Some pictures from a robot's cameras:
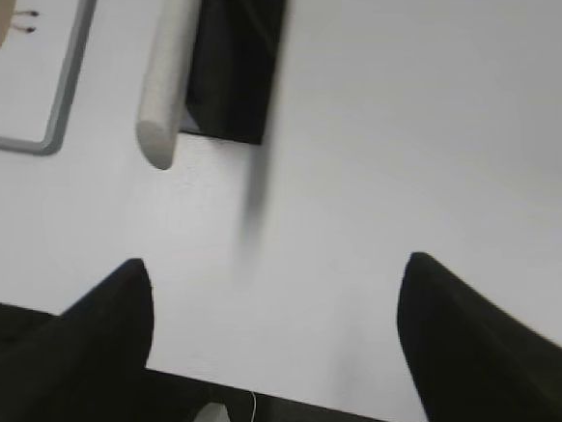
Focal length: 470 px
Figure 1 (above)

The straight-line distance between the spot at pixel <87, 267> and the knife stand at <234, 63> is 198 mm.
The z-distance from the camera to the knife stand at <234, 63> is 358 mm.
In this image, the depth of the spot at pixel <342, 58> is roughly 399 mm.
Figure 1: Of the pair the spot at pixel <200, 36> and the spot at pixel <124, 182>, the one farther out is the spot at pixel <124, 182>.
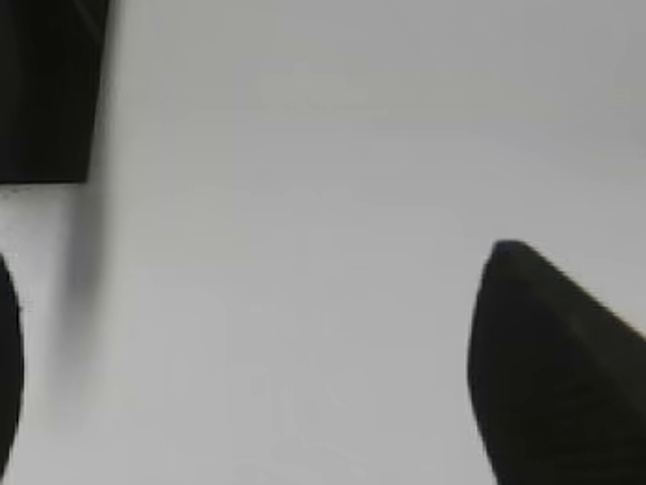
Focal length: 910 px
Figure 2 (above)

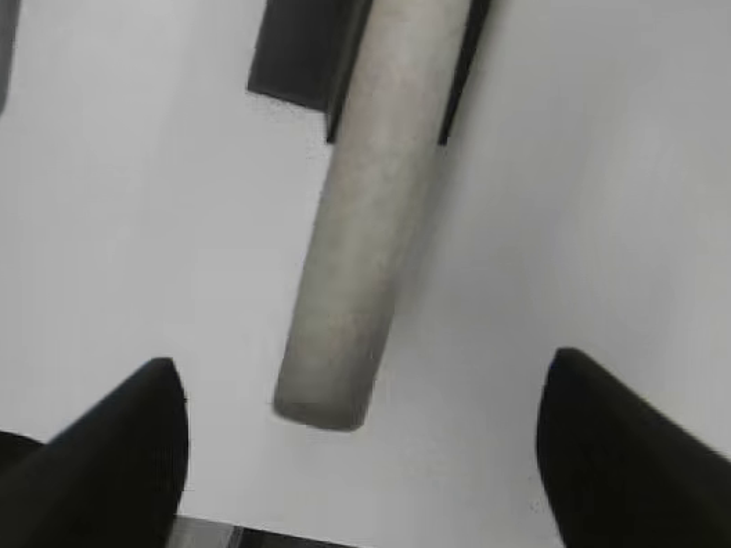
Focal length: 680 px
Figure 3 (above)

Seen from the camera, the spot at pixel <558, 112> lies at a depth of 270 mm.
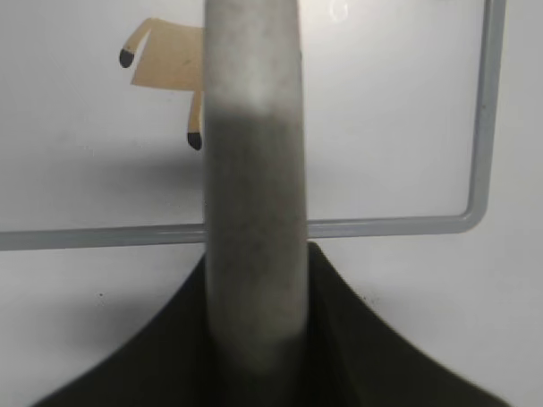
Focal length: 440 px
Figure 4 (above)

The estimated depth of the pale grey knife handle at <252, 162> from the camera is 78 mm.
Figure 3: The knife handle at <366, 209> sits 128 mm from the camera.
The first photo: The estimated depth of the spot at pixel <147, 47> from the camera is 406 mm.
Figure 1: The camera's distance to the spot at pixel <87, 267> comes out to 382 mm.
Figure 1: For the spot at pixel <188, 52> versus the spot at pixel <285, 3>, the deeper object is the spot at pixel <285, 3>.
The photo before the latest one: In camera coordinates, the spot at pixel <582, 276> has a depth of 291 mm.
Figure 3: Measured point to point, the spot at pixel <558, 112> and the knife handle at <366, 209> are 170 mm apart.
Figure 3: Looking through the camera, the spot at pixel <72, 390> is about 300 mm away.
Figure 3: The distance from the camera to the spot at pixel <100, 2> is 253 mm.
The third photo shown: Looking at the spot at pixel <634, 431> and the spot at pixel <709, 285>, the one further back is the spot at pixel <709, 285>.
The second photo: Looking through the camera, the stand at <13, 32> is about 386 mm away.
